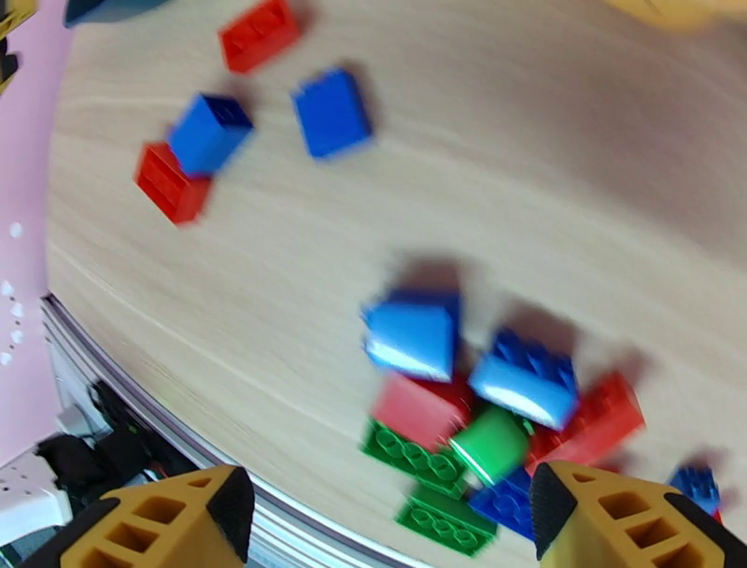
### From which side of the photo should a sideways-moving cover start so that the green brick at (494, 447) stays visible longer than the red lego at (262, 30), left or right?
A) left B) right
A

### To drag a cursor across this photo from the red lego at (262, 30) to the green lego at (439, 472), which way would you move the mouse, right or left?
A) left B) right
B

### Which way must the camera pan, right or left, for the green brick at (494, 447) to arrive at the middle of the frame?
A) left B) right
B

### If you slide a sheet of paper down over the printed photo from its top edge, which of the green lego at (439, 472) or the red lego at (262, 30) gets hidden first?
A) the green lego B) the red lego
B

